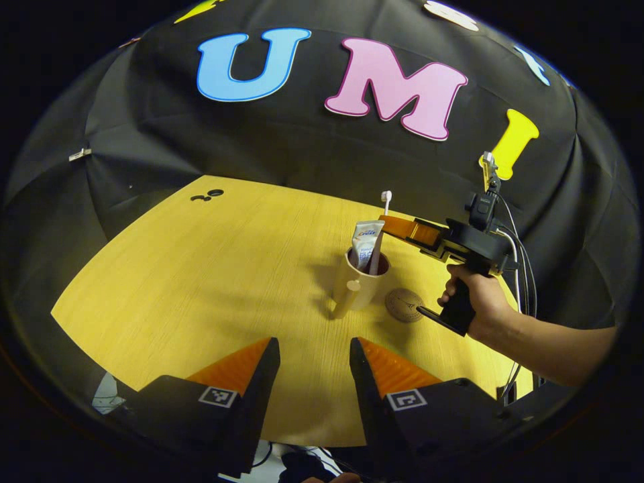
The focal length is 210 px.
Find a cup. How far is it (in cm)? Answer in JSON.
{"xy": [345, 296], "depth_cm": 30.2}
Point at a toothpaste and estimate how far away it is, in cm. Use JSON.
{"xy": [369, 229], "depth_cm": 31.3}
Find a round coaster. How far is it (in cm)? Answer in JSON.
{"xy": [402, 299], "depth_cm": 41.6}
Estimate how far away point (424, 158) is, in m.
0.539
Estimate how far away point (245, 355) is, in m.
0.114
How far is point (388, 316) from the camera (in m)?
0.380
